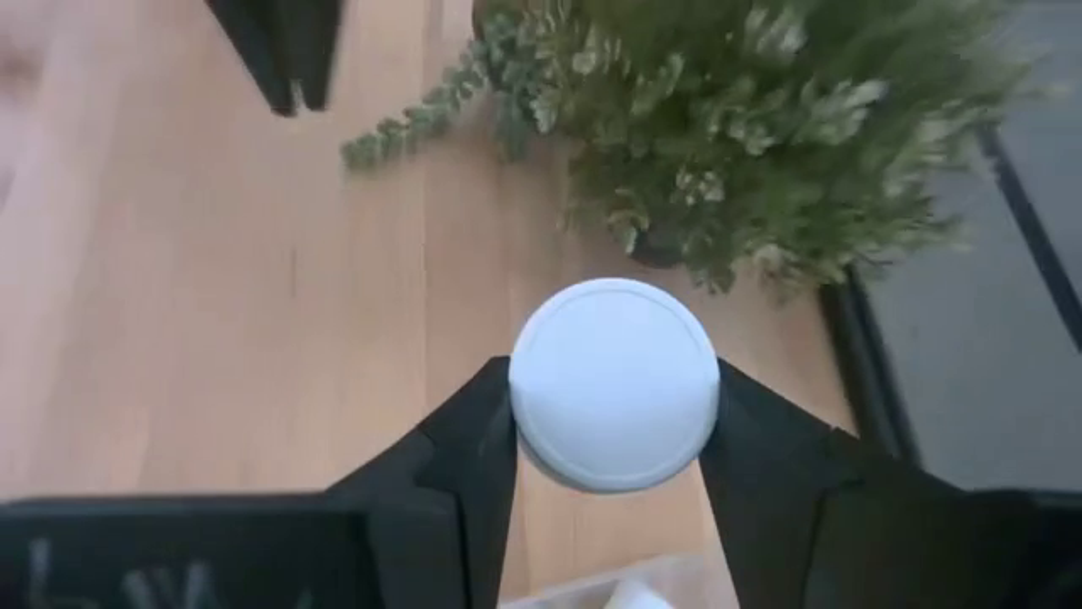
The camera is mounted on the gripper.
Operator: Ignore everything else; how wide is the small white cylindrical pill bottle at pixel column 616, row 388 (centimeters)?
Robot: 3.5
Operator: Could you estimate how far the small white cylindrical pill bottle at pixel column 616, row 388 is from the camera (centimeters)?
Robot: 9.0
